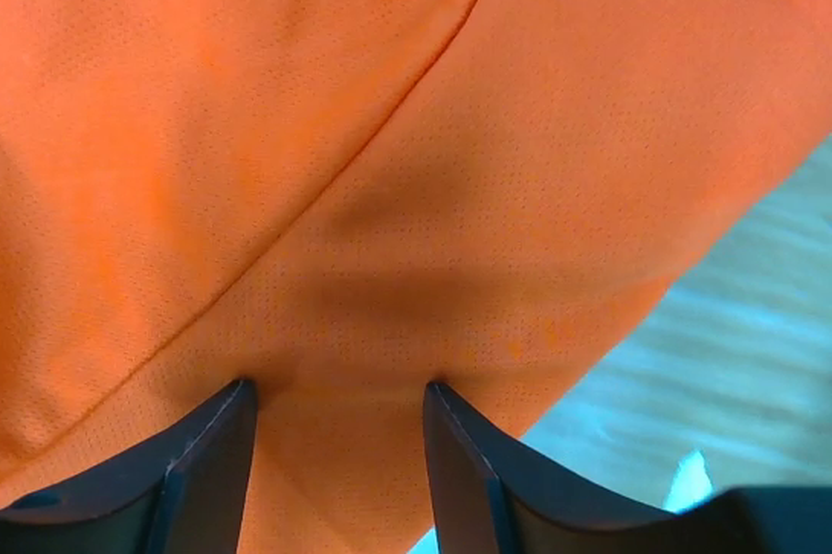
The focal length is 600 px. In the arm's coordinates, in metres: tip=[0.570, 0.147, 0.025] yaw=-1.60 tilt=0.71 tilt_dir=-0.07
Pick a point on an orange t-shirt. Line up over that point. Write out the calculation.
Orange t-shirt: at (341, 183)
Going straight down, the gripper lands at: (334, 392)
Gap right in the picture ≈ 0.001 m
Gap up in the picture ≈ 0.052 m
Picture right, in the arm's axes = (cos(yaw), sin(yaw)) = (cos(-1.60), sin(-1.60)) = (-0.029, -1.000)
Picture up, in the arm's axes = (-sin(yaw), cos(yaw)) = (1.000, -0.029)
Move = gap right × picture right + gap up × picture up = 0.001 × (-0.029, -1.000) + 0.052 × (1.000, -0.029) = (0.052, -0.003) m
Target = tip + move = (0.570, 0.147) + (0.052, -0.003) = (0.622, 0.144) m
Length of the move = √(0.052² + (-0.003)²) = 0.052 m
Lined up before the move (within 0.02 m)? 0.052 ≥ 0.02, so no
